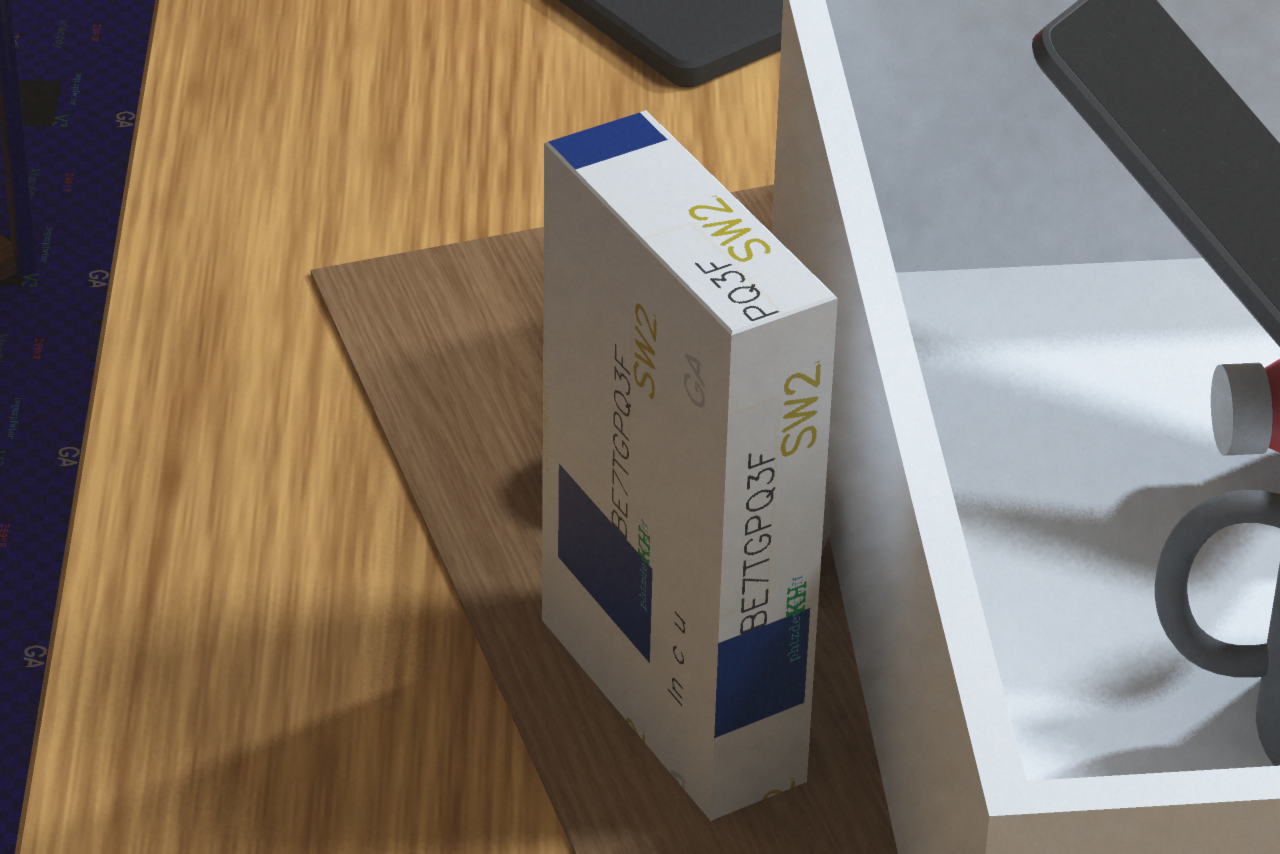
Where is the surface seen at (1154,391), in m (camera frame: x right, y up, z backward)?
(0.176, 0.012, -1.343)

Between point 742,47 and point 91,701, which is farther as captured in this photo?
point 742,47

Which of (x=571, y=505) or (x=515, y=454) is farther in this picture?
(x=515, y=454)

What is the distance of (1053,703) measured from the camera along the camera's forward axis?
1.220 m

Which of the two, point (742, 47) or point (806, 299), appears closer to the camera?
point (806, 299)

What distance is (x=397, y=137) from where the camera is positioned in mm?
1460

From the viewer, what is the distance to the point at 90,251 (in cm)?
286.6

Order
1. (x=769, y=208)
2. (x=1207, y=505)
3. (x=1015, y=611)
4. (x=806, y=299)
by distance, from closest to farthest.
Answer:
(x=806, y=299), (x=1207, y=505), (x=1015, y=611), (x=769, y=208)

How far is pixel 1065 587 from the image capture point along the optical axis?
126.3cm

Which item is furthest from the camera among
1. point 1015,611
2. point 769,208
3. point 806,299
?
point 769,208

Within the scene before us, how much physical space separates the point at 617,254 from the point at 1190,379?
30.8 centimetres

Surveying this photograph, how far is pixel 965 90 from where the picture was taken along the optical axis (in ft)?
4.415

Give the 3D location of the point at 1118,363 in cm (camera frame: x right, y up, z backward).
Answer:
(16.5, 2.2, -135.4)

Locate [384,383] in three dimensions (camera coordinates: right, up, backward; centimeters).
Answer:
(-8.7, 1.5, -134.3)

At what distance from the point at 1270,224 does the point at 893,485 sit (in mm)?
178

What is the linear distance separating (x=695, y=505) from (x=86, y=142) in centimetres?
191.9

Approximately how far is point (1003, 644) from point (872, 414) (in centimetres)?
10.6

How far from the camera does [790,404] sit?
3.585 ft

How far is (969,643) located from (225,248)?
43.1 cm

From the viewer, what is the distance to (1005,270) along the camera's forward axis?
4.575ft

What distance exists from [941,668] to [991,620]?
0.174m

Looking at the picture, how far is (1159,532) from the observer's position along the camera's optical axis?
1285 mm

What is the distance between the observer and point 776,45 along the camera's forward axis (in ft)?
4.936
